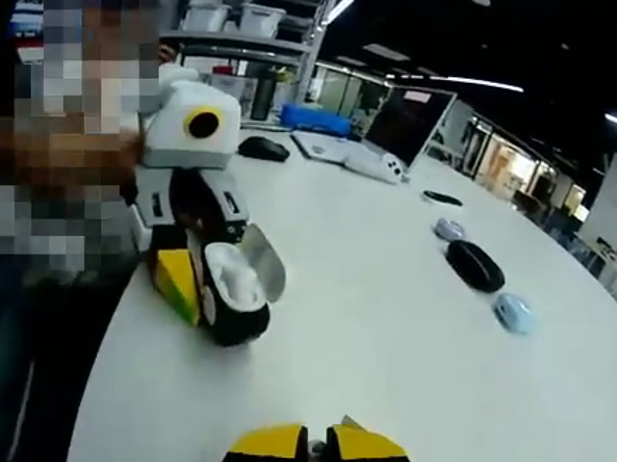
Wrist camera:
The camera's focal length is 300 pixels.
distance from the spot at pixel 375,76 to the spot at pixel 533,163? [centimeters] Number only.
371
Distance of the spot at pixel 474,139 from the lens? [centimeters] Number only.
511
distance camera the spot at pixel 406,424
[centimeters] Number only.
13
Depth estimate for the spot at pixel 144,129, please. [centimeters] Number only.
19
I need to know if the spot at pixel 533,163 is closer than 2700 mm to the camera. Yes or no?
No.
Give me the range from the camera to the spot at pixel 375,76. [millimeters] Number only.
5812
